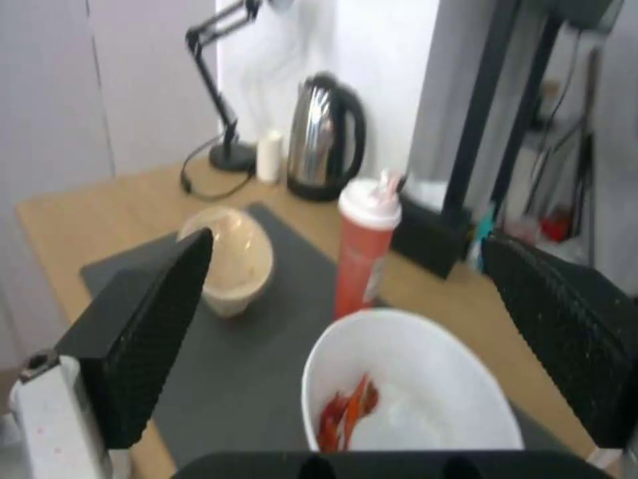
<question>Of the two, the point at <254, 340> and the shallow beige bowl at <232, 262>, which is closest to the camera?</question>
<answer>point at <254, 340></answer>
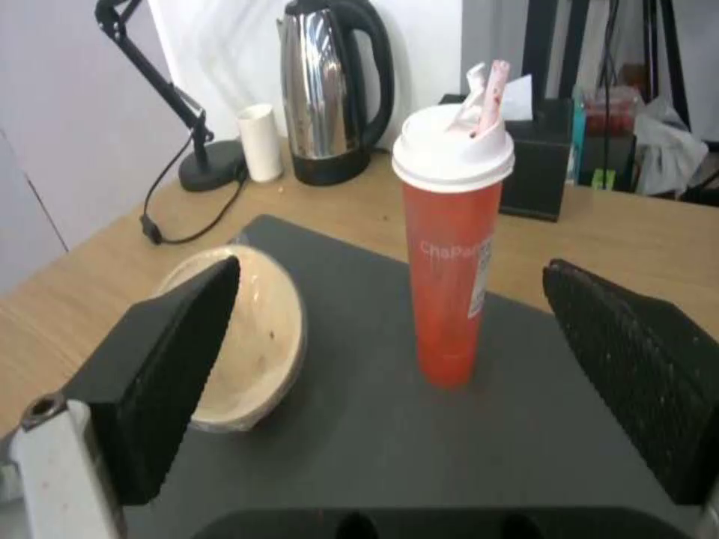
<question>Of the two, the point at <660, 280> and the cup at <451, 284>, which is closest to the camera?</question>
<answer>cup at <451, 284></answer>
